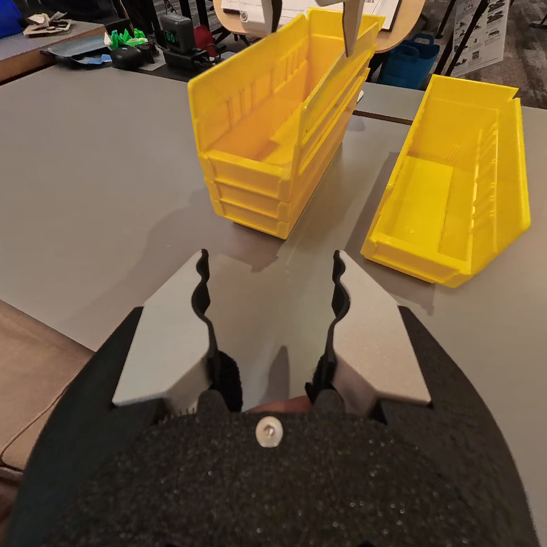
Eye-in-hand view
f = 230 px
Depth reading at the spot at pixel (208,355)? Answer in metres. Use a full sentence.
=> The photo places the spot at pixel (208,355) at a depth of 0.071 m.
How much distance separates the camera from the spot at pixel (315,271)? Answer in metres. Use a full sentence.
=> The z-distance from the camera to the spot at pixel (315,271) is 0.273 m.
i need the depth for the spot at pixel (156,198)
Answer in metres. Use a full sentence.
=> From the lens, the spot at pixel (156,198) is about 0.341 m away.
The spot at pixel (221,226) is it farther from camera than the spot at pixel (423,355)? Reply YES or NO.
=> YES.
